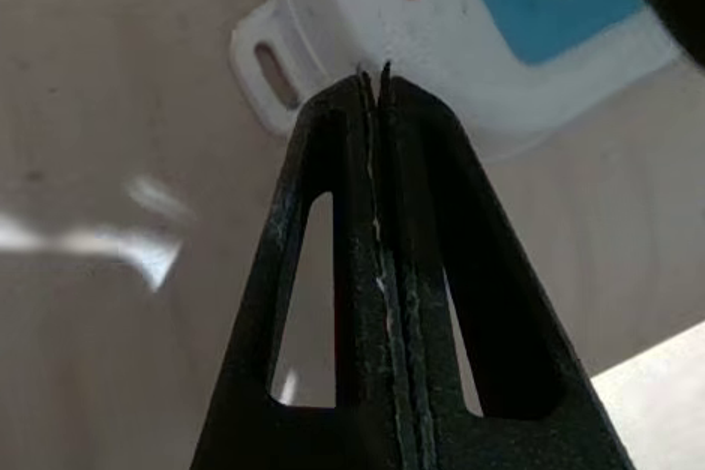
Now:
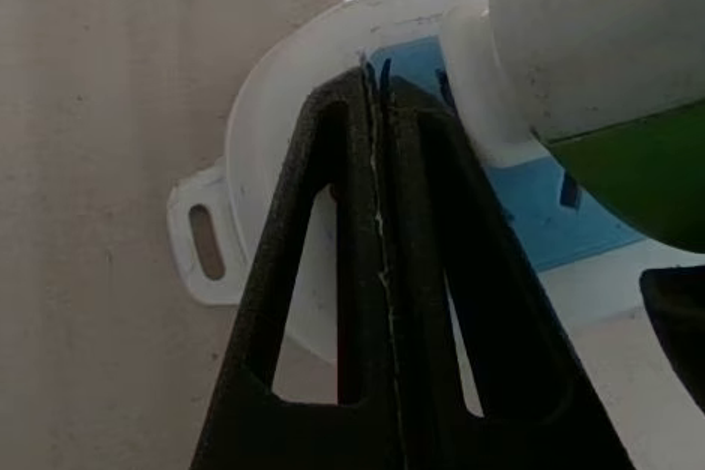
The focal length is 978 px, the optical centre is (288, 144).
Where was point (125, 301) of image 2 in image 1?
[202, 64]
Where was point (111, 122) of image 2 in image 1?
out of view
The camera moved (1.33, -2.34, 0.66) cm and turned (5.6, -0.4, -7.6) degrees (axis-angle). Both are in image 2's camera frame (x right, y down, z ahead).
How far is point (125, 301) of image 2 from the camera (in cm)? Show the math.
Match in image 1: (202, 64)
Lens distortion: small
With the camera's turn undone = (202, 64) rotated by (-5.6, 0.4, 7.6) degrees = (214, 149)
Parallax in y = 149 - 301 = -152 px
Pixels from centre = 149 - 144 = 5 px
Depth = (focal length · move down - pixels from centre · move ahead) / parallax = (978 · (-2.34) - 5 · 0.66) / (-152) = (-2288.52 - 3.3) / (-152) = -2291.82 / (-152) = 15.1 cm
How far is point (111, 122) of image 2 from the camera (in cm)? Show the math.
Match in image 1: out of view, so can't triangulate
Estimated depth ≈ 15.6 cm
